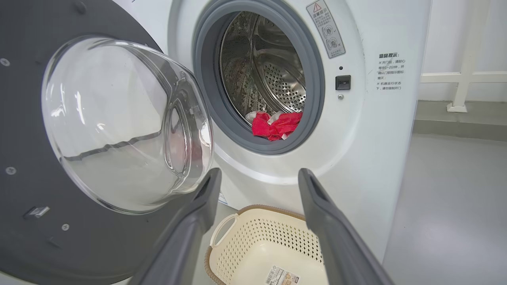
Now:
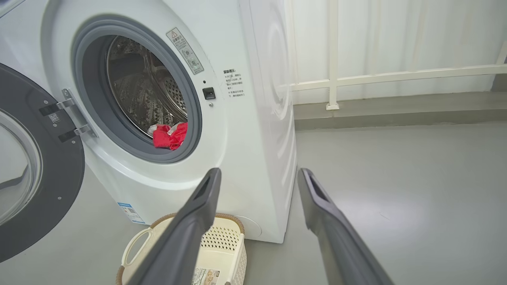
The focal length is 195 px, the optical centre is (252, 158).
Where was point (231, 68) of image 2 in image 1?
[393, 52]
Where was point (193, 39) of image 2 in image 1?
[344, 13]
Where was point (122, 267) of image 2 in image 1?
[210, 247]
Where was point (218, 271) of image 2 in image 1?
[296, 277]
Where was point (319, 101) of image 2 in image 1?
[435, 99]
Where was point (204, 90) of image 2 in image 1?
[337, 78]
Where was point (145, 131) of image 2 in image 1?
[244, 117]
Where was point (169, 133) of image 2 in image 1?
[269, 123]
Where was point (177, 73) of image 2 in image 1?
[308, 56]
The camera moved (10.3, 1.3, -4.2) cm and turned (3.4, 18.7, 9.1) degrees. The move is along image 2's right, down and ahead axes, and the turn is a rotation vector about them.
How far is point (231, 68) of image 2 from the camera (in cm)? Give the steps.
Same point in image 1: (393, 52)
Lens distortion: too large to triangulate
Estimated depth ≈ 32.4 cm
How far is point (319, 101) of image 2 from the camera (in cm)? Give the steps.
Same point in image 1: (435, 99)
Lens distortion: too large to triangulate
Estimated depth ≈ 130.4 cm
